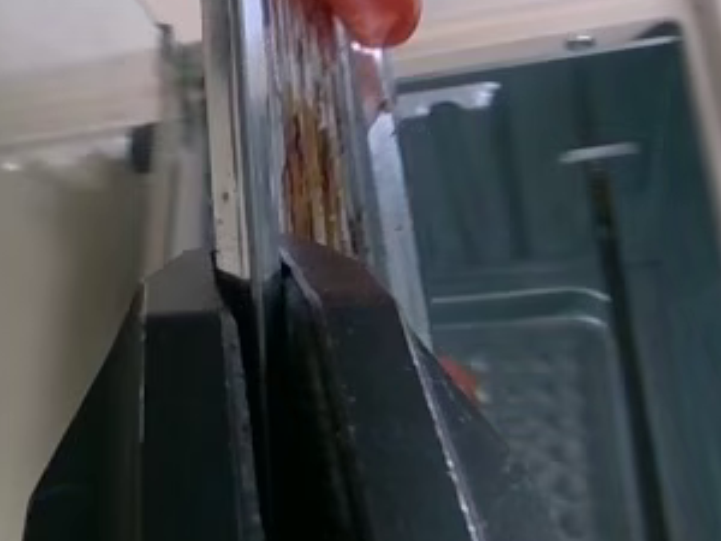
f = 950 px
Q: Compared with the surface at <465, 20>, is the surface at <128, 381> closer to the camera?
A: Yes
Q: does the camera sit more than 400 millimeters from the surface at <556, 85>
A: No
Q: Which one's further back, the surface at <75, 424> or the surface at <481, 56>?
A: The surface at <481, 56>
